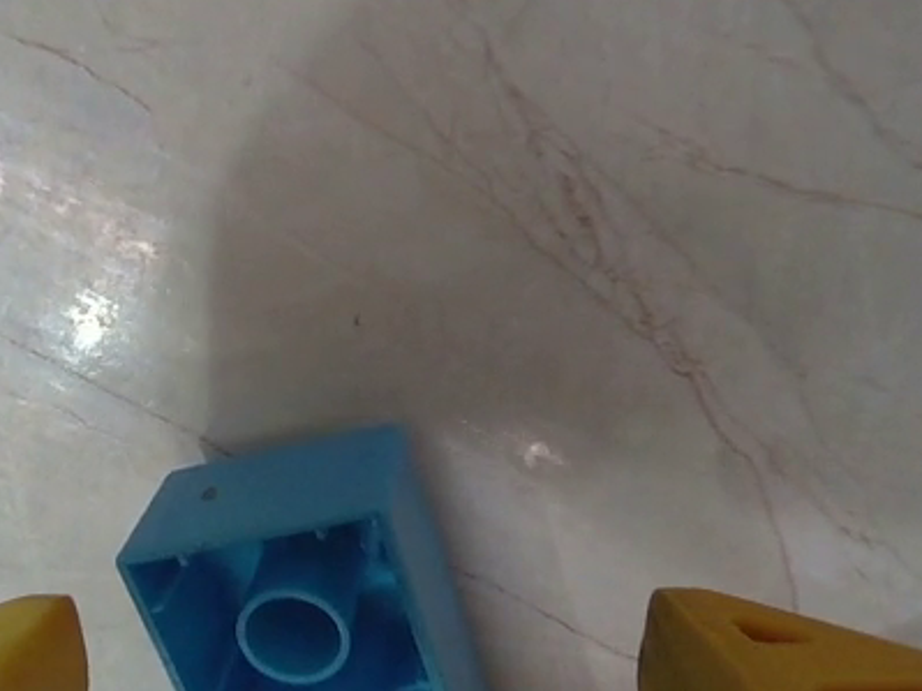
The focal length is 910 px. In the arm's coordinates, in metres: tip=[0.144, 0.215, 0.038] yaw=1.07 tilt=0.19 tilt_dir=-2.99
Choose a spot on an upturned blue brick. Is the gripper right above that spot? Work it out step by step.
Upturned blue brick: at (299, 632)
Going straight down, the gripper lands at: (369, 583)
Offset right in the picture ≈ -0.009 m
Offset up in the picture ≈ -0.009 m
Picture right, in the arm's axes = (cos(yaw), sin(yaw)) = (cos(1.07), sin(1.07)) = (0.480, 0.877)
Picture up, in the arm's axes = (-sin(yaw), cos(yaw)) = (-0.877, 0.480)
Move = offset right * picture right + offset up * picture up = -0.009 * (0.480, 0.877) + (-0.009) * (-0.877, 0.480) = (0.004, -0.012) m
Goal = tip + move = (0.144, 0.215) + (0.004, -0.012) = (0.148, 0.203) m
Length of the move = sqrt(0.004^2 + (-0.012)^2) = 0.013 m
Lined up (within 0.02 m)? 0.013 < 0.02, so yes
